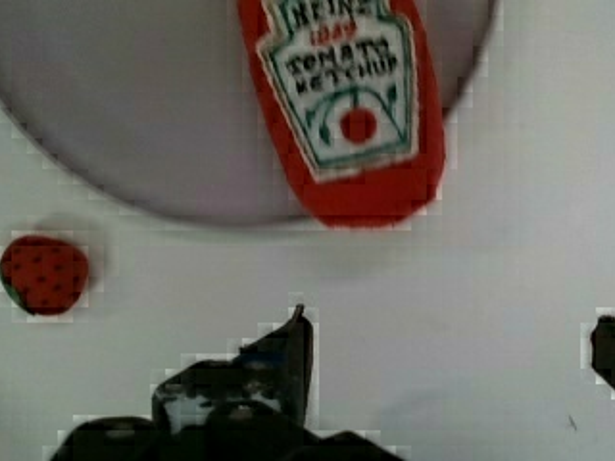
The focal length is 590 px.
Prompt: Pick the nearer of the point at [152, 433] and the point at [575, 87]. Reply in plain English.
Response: The point at [152, 433], by the look of it.

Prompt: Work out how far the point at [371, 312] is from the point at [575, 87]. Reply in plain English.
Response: About 140 mm apart.

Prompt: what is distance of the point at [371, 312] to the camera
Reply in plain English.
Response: Maybe 267 mm.

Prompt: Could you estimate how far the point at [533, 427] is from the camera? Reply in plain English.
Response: About 257 mm from the camera.

